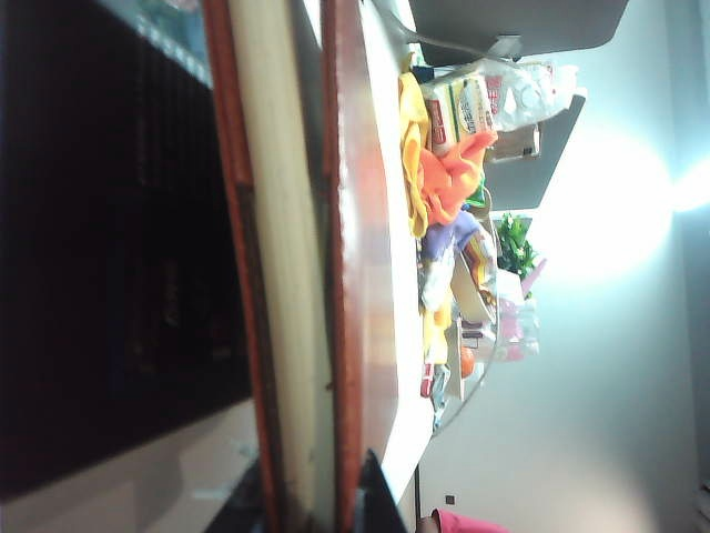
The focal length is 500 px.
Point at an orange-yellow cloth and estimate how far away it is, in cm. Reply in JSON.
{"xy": [413, 111], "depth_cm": 76.4}
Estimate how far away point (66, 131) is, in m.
0.118
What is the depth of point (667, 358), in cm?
436.9
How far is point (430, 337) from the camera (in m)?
0.901
